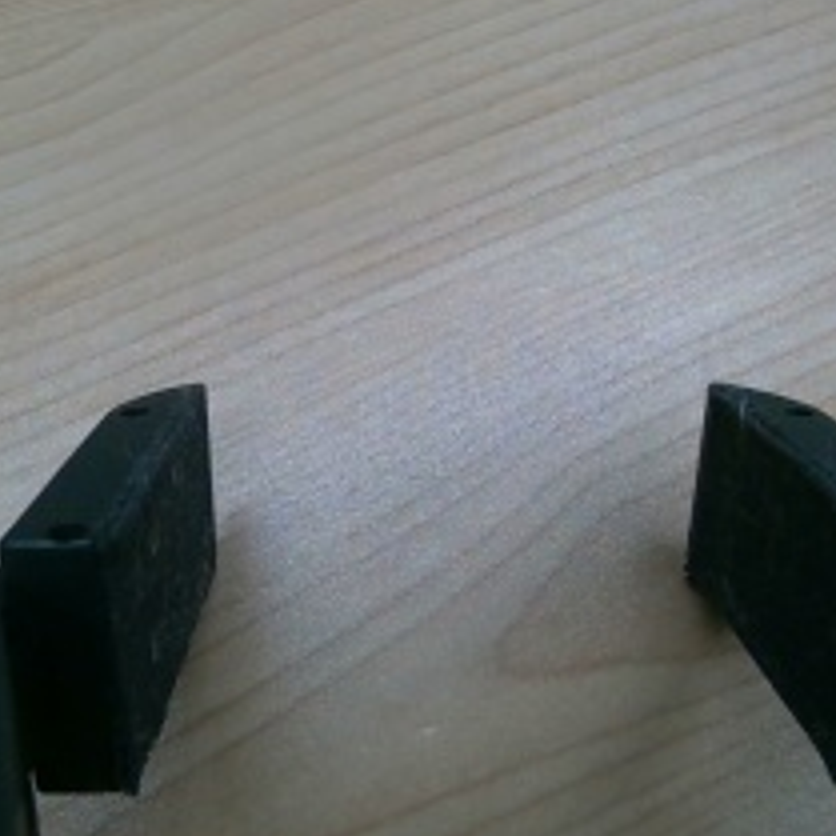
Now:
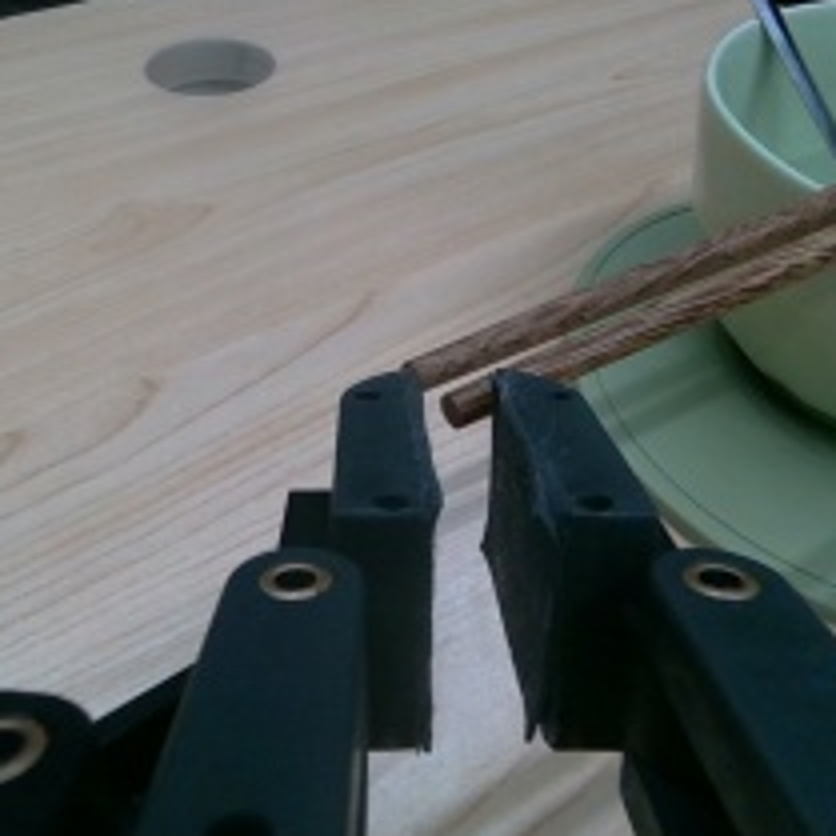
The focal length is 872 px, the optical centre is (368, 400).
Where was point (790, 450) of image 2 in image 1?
out of view
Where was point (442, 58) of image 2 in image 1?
out of view
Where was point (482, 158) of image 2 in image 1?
out of view
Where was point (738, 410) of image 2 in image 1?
out of view
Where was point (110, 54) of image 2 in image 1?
out of view
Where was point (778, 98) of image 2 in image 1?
out of view
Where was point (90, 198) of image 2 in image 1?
out of view
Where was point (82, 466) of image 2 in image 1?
out of view
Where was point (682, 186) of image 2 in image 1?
out of view
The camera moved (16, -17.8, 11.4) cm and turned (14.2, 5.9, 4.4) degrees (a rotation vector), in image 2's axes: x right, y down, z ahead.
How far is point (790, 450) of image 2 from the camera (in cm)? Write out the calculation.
Same point in image 1: out of view, so can't triangulate
Depth by eye ≈ 19.6 cm
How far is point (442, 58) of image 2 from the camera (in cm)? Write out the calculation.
Same point in image 1: out of view, so can't triangulate
Depth by eye ≈ 34.5 cm
